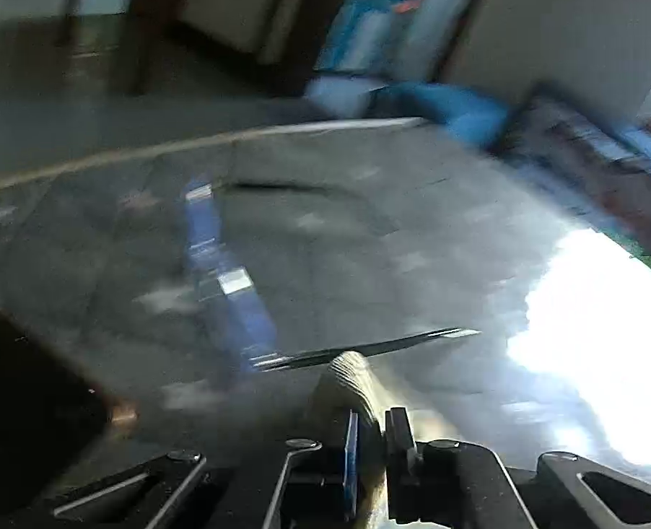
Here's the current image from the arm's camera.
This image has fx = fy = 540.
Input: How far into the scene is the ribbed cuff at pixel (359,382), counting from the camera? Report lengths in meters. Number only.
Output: 0.17
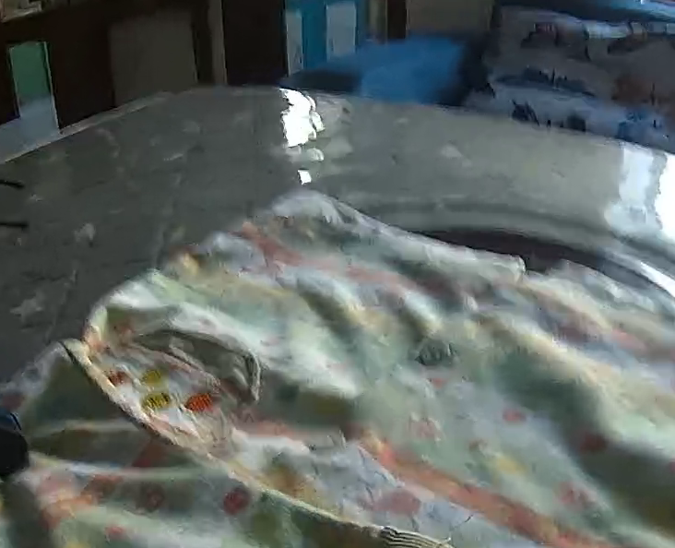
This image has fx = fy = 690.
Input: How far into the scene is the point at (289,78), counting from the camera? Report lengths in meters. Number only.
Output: 1.62
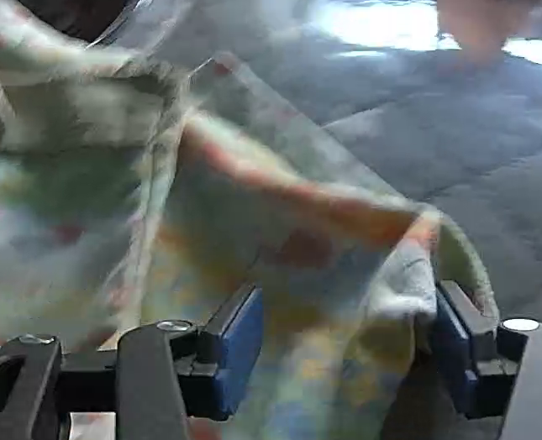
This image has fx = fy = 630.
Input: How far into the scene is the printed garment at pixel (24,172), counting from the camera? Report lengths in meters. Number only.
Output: 0.20
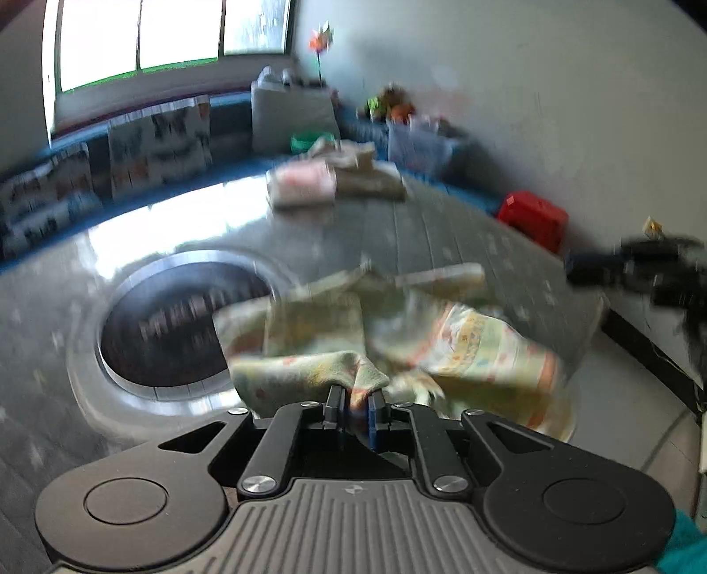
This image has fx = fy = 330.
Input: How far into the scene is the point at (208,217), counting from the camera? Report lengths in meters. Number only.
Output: 0.53
